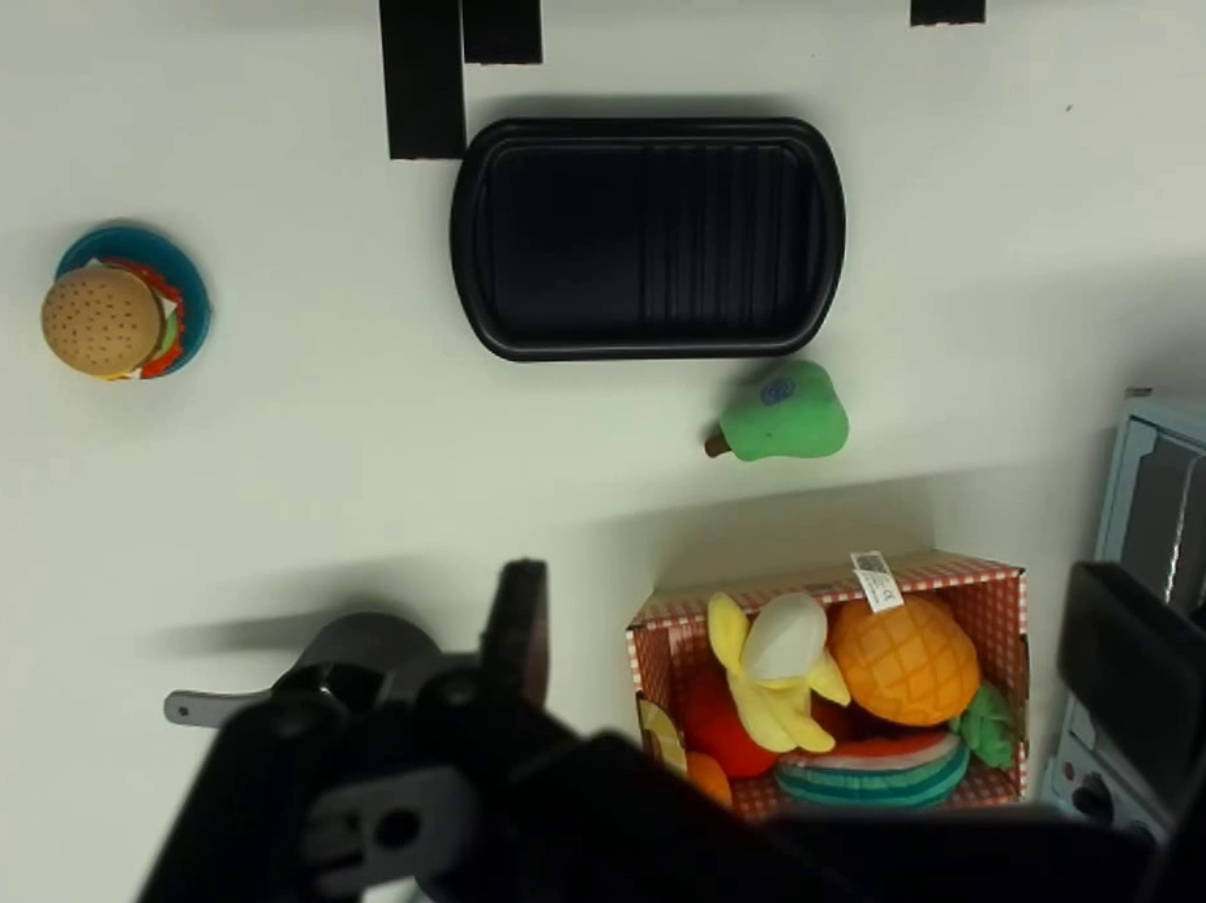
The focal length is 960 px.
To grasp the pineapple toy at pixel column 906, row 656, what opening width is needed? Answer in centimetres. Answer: 9 cm.
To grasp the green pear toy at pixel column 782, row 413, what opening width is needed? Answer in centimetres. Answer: 8 cm.
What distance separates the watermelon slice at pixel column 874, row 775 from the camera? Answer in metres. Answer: 0.65 m.
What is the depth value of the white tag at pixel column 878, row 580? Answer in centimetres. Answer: 61 cm.
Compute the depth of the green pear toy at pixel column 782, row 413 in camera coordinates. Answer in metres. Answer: 0.64 m.
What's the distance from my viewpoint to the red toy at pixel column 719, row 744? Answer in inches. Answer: 26 in.
